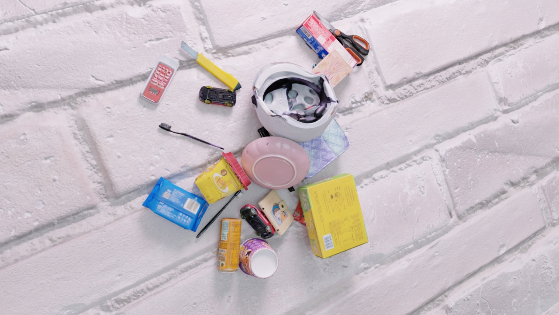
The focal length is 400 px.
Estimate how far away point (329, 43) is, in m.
1.203
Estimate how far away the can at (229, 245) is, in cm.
110.5
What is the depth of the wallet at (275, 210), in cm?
115.8
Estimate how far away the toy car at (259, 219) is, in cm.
114.0
